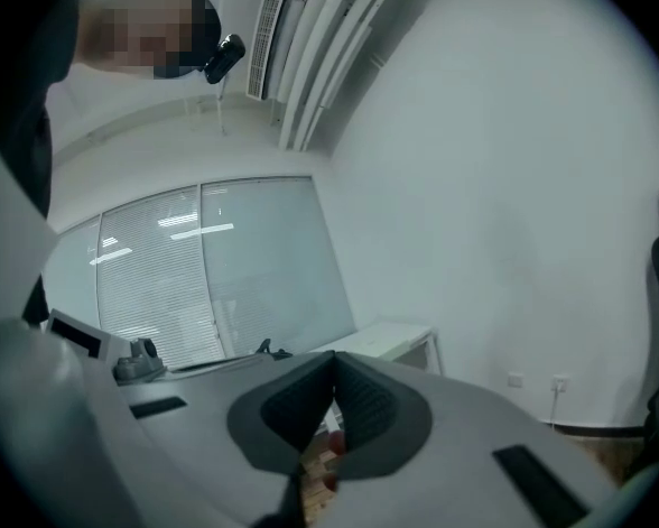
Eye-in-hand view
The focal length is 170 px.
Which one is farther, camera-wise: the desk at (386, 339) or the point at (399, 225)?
the point at (399, 225)
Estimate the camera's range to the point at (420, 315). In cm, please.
110 centimetres
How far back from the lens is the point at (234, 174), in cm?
136 centimetres
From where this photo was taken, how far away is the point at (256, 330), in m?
1.16 metres
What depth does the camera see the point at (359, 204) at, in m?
1.50 metres
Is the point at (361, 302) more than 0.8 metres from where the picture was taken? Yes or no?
yes
